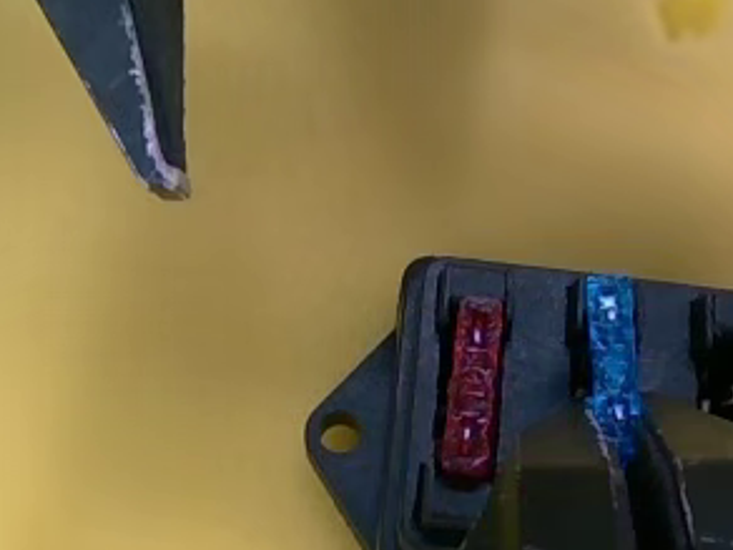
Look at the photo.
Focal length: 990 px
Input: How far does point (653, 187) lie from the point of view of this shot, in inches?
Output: Roughly 5.7 inches.
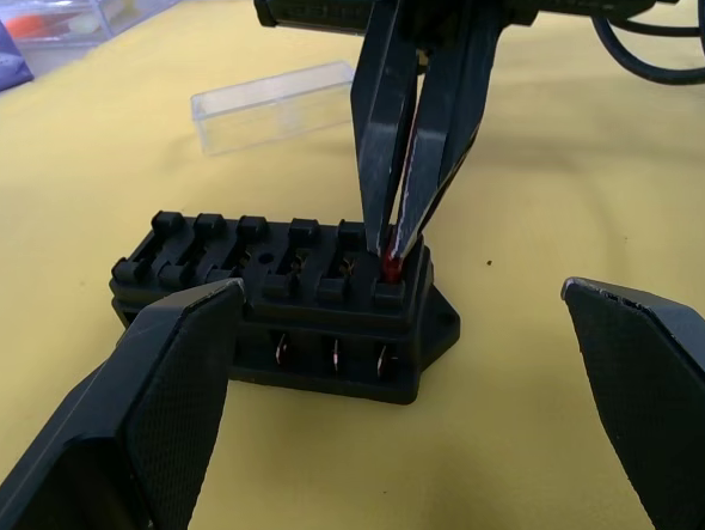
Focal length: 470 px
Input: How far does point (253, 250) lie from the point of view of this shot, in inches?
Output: Roughly 5.6 inches.
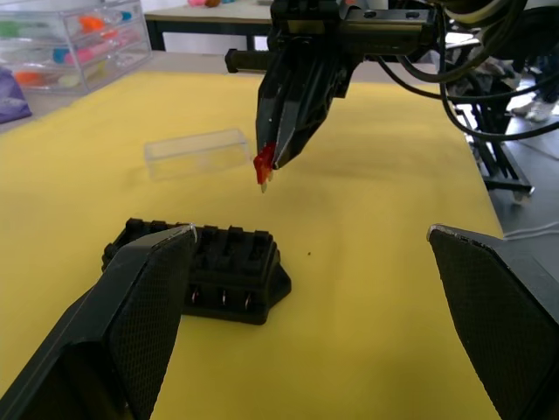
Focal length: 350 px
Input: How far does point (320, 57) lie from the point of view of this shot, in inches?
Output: Roughly 7.3 inches.
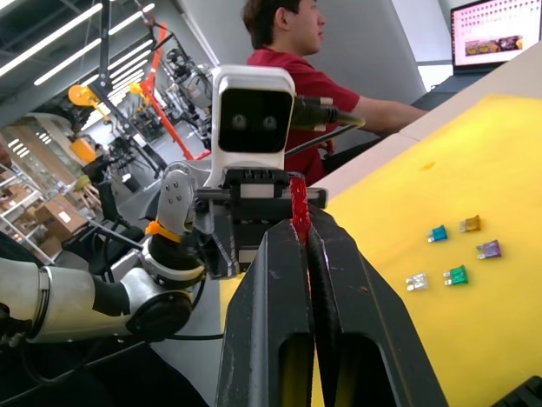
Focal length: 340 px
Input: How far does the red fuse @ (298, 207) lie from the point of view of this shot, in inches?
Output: Roughly 3.7 inches.
